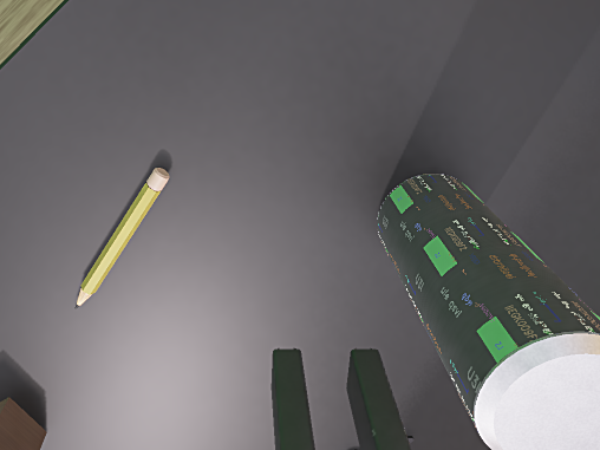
* **the can at pixel (508, 325) distance along gripper axis:** 37 mm
* **remaining TCP advance to the pencil at pixel (123, 233):** 147 mm
* **finger-to-point at (234, 28) gap:** 170 mm
* **gripper advance to level with the point at (489, 163):** 158 mm
* **the point at (327, 302) offset from the jaw tips along pointing direction:** 154 mm
* **the can at pixel (508, 325) left or right of hand:** right
